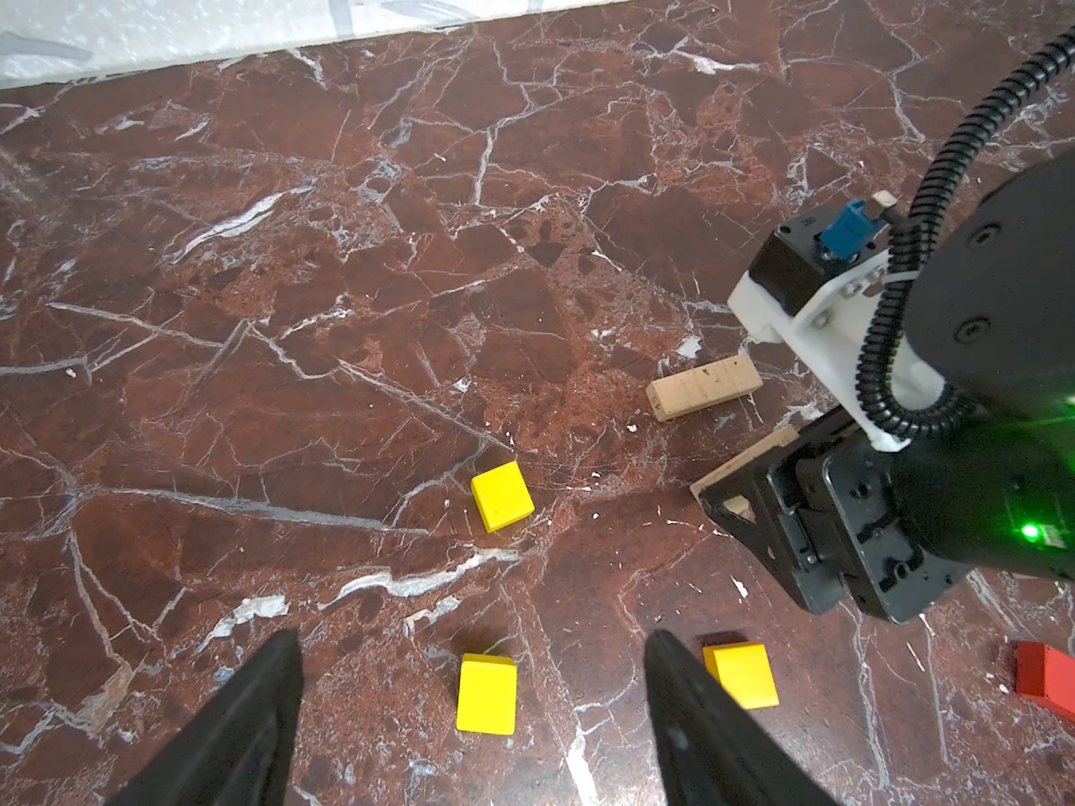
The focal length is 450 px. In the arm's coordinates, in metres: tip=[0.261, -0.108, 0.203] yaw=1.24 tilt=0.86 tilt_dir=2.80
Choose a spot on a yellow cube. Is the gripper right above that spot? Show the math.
Yellow cube: at (486, 695)
Where the gripper would land: (467, 623)
Offset right in the image ≈ 0.010 m
Offset up in the image ≈ -0.032 m
Image right, in the arm's axes = (cos(yaw), sin(yaw)) = (cos(1.24), sin(1.24)) = (0.325, 0.946)
Image up, in the arm's axes = (-sin(yaw), cos(yaw)) = (-0.946, 0.325)
Move = offset right * image right + offset up * image up = 0.010 * (0.325, 0.946) + (-0.032) * (-0.946, 0.325) = (0.034, -0.001) m
Goal = tip + move = (0.261, -0.108) + (0.034, -0.001) = (0.295, -0.109) m
Distance to move = sqrt(0.034^2 + (-0.001)^2) = 0.034 m
Lined up (within 0.02 m)? 0.034 >= 0.02, so no
